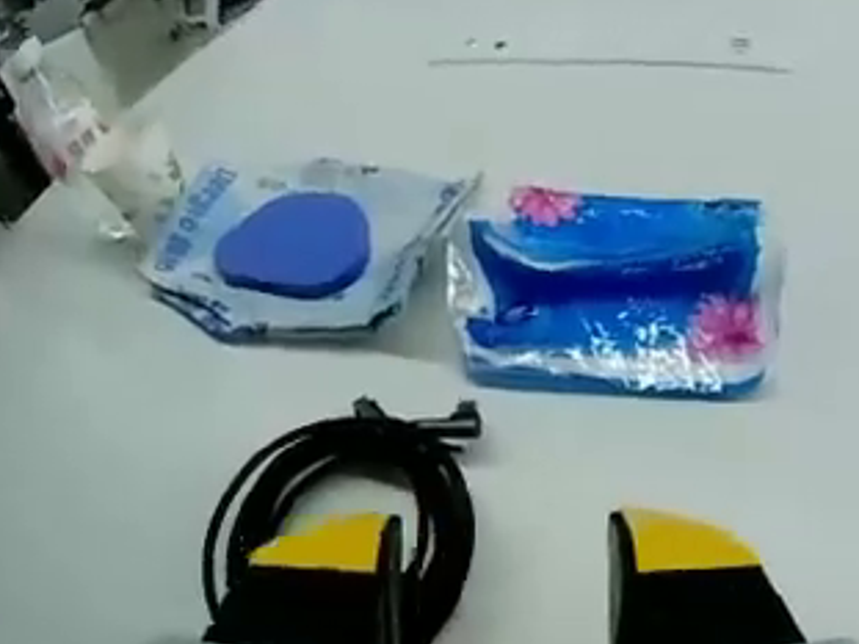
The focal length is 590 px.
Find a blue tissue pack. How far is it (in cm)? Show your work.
Position in the image: (581, 291)
Opposite edges: (450, 283), (775, 302)
Size in the image = √((775 − 450)² + (302 − 283)²) = 326 px
Actual size ≈ 13.9 cm
Depth = focal length × actual size / size in the image = 590 × 13.9 / 326 = 25.2 cm
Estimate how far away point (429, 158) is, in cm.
36.9
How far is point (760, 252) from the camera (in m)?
0.215
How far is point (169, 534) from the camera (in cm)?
21.4
